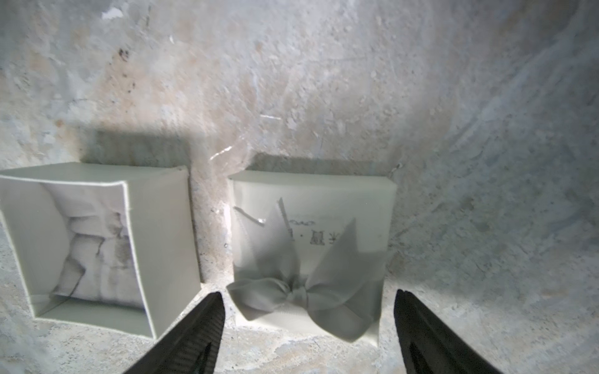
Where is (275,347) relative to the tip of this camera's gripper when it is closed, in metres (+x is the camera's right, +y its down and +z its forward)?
(-0.019, 0.046, 0.039)

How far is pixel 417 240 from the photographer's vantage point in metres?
0.108

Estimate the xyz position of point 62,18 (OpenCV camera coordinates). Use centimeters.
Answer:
(-12.1, -7.8, 10.5)

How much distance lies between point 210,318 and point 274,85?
10.1 centimetres

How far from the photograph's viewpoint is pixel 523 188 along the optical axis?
0.096m

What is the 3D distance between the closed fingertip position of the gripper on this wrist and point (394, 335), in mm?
65

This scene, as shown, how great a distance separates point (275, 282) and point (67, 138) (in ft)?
0.463

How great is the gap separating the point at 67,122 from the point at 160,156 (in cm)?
5.7

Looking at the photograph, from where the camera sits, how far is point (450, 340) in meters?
0.068

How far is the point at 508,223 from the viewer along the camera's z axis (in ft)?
0.329

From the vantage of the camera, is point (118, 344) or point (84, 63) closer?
point (84, 63)

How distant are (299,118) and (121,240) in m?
0.117

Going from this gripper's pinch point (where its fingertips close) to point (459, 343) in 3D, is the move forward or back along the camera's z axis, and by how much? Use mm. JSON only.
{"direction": "back", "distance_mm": 29}

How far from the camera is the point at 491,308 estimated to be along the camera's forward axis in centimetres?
11.1

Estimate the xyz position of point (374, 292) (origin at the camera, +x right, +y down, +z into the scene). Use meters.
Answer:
(0.030, 0.043, 0.090)

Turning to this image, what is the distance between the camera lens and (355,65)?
0.093 meters

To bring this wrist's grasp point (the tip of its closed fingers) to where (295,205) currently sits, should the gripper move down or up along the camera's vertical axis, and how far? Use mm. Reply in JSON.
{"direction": "up", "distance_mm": 43}

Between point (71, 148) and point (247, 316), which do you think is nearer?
point (247, 316)

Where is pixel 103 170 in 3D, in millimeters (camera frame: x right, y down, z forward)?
(-100, -7, 104)

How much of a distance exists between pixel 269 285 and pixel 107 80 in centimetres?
12.8

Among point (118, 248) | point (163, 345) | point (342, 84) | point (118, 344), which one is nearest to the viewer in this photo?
point (163, 345)

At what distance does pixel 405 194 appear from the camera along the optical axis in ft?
0.338

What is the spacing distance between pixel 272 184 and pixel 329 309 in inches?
2.17

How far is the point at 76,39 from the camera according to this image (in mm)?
107

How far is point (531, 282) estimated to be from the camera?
0.346 feet

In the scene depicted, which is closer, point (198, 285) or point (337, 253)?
point (337, 253)

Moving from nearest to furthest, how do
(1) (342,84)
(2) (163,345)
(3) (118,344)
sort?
(2) (163,345), (1) (342,84), (3) (118,344)
